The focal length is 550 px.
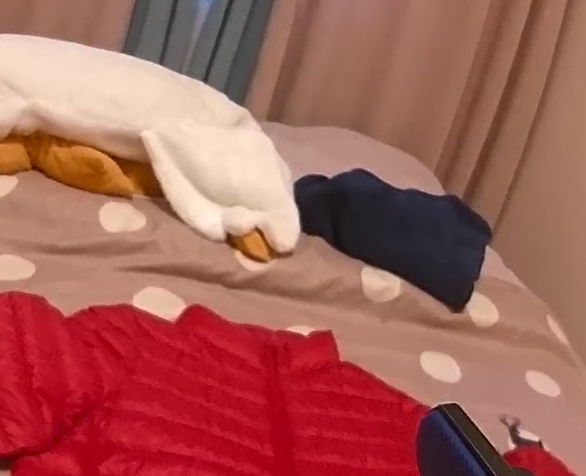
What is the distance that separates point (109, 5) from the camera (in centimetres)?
132.5

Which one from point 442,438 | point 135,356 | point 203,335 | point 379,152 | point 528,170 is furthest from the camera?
point 528,170

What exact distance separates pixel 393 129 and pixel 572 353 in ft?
2.90

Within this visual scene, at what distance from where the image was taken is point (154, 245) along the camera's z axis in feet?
2.38

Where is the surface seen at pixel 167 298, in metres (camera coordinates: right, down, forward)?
(-0.157, 0.076, 0.681)

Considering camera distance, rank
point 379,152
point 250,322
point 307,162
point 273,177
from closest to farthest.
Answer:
point 250,322 → point 273,177 → point 307,162 → point 379,152

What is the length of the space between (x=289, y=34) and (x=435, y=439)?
144.7 centimetres

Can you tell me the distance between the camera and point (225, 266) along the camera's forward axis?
741 mm

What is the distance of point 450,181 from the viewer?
1704 millimetres

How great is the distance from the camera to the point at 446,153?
1.68 meters

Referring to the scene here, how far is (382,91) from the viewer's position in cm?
153.5

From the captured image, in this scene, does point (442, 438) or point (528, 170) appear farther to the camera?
point (528, 170)

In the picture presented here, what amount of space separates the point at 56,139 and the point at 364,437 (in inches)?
22.94

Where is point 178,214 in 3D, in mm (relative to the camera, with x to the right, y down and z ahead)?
(-162, -33, 772)

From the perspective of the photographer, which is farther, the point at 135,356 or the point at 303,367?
the point at 303,367

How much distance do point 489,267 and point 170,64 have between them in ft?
3.10

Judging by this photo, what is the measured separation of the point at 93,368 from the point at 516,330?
69.3cm

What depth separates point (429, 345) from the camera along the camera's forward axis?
787 millimetres

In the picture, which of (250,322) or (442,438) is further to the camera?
(250,322)

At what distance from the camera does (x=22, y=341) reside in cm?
41.5

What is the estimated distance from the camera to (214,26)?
138.1 cm

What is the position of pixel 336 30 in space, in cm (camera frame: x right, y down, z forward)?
(13.6, -56.8, 145.3)

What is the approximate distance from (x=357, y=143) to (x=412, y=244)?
0.62m
